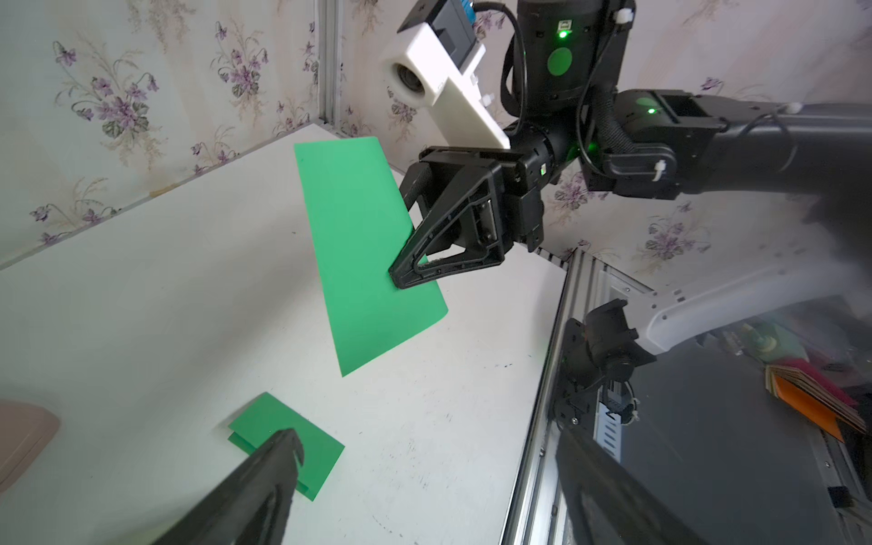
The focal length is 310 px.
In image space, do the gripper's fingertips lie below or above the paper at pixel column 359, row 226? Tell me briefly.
In the frame, the gripper's fingertips are below the paper at pixel column 359, row 226.

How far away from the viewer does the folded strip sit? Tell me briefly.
Roughly 36.3 centimeters from the viewpoint.

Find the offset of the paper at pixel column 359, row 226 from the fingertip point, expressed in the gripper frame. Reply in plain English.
Looks like 3.9 centimeters to the left, 3.1 centimeters up and 9.8 centimeters forward.

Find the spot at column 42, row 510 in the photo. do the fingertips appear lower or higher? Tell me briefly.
In the photo, the fingertips appear higher than the spot at column 42, row 510.

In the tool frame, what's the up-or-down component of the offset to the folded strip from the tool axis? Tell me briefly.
Offset is 26.0 centimeters down.

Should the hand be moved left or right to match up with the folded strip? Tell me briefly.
Left, that's it.

